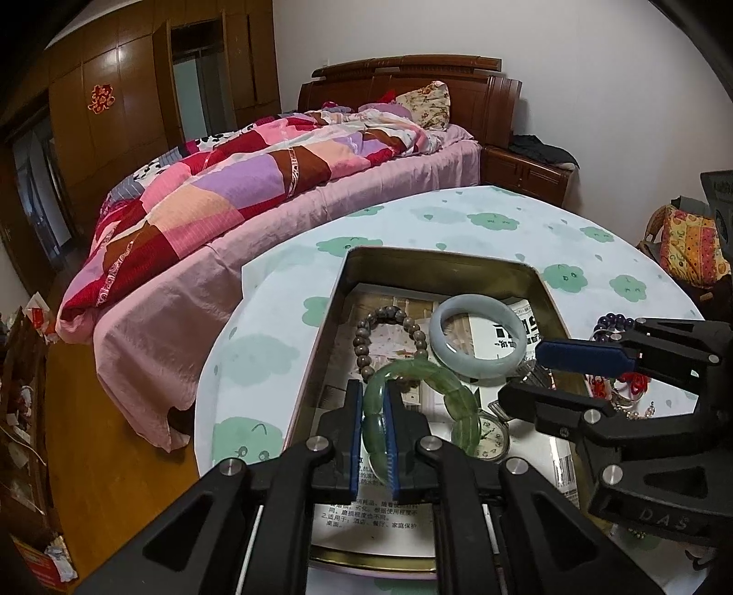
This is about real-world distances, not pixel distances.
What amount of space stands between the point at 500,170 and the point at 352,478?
1675 millimetres

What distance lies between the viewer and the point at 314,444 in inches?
3.07

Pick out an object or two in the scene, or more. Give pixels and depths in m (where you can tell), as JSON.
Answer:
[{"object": "wristwatch", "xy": [492, 437], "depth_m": 0.138}, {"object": "translucent green bracelet", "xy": [440, 380]}, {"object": "patchwork quilt", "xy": [274, 183], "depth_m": 0.714}, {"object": "pale jade bangle", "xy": [437, 338]}, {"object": "open metal tin", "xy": [440, 258], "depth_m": 0.204}, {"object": "brown bead bracelet", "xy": [361, 338]}]

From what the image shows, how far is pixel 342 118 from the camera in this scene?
1.28m

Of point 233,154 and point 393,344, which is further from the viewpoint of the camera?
point 233,154

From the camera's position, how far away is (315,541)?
0.314 ft

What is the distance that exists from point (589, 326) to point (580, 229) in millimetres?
208

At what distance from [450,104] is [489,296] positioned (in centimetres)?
174.9

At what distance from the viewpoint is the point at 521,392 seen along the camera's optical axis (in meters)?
0.10

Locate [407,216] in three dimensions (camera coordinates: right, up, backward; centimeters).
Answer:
(4.6, 12.0, -32.5)

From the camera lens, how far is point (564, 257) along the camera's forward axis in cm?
26.9

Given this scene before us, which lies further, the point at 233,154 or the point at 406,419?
the point at 233,154

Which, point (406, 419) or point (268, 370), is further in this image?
point (268, 370)

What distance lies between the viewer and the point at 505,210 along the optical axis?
13.34 inches

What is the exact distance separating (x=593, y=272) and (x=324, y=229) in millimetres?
322

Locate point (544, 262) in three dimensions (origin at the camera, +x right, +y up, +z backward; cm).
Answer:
(19.2, 5.9, -26.5)

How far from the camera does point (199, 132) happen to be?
2555mm

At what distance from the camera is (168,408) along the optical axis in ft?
2.01
